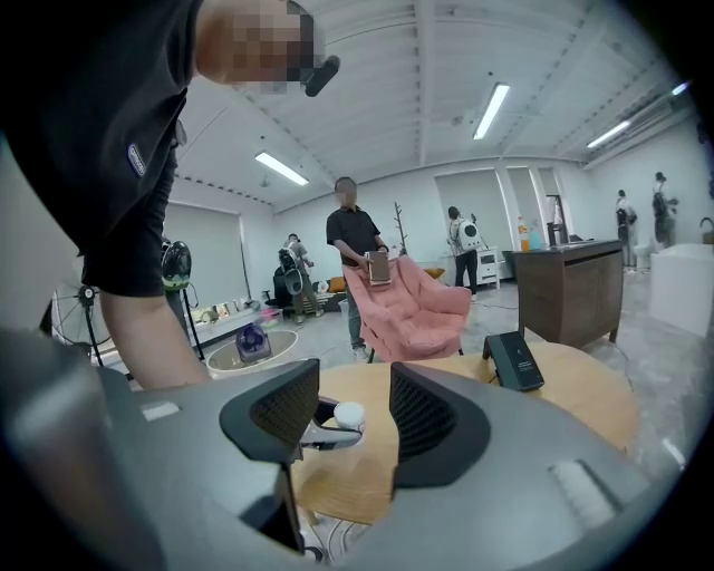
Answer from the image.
Subtracting the depth of point x=301, y=126 from that of point x=268, y=231 gives 2.1m.
Subtracting the depth of point x=402, y=267 from that of point x=403, y=196 gives 1.9m.
Subtracting the depth of point x=368, y=244 from that of point x=356, y=173 gives 1.9m.
Point x=258, y=313 is at a depth of 3.1m.
